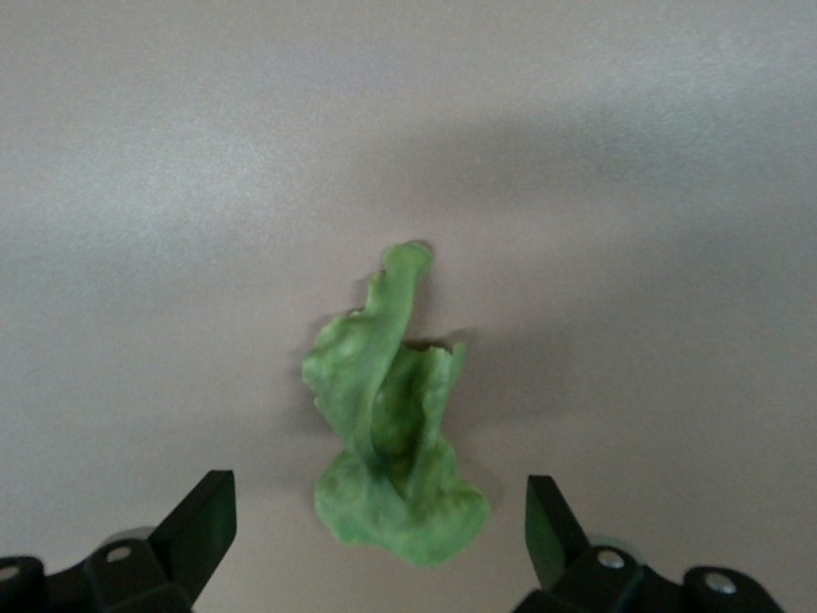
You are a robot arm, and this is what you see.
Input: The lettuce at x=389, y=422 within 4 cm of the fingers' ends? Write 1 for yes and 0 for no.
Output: 1
